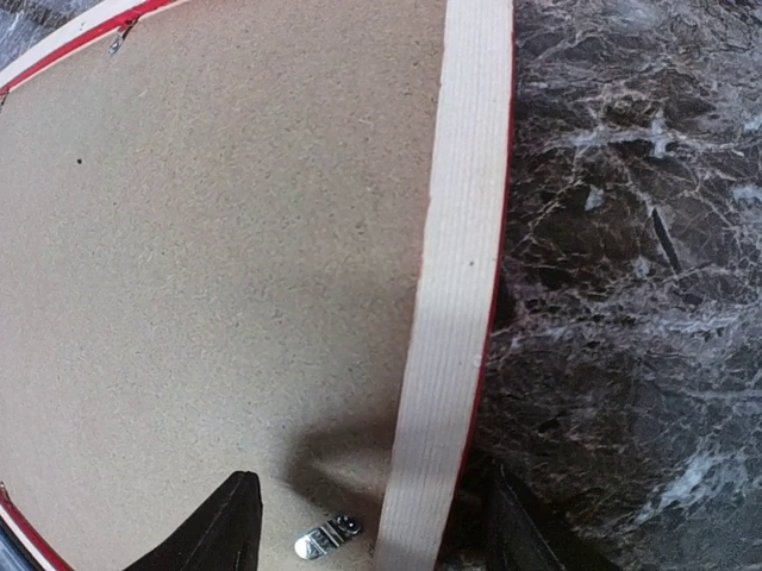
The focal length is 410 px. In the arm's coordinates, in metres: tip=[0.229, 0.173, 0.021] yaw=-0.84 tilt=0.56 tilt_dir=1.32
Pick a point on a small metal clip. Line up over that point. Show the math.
Small metal clip: at (326, 538)
Going straight down, the gripper lands at: (379, 483)
Gap right in the image ≈ -0.013 m
Gap up in the image ≈ -0.018 m
Image right, in the arm's axes = (cos(yaw), sin(yaw)) = (cos(-0.84), sin(-0.84)) = (0.667, -0.745)
Image up, in the arm's axes = (-sin(yaw), cos(yaw)) = (0.745, 0.667)
Move = gap right × image right + gap up × image up = -0.013 × (0.667, -0.745) + (-0.018) × (0.745, 0.667) = (-0.022, -0.002) m
Target = tip + move = (0.229, 0.173) + (-0.022, -0.002) = (0.207, 0.171) m
Distance to move = √((-0.022)² + (-0.002)²) = 0.022 m
Lined up already (within 0.02 m)? 0.022 ≥ 0.02, so no
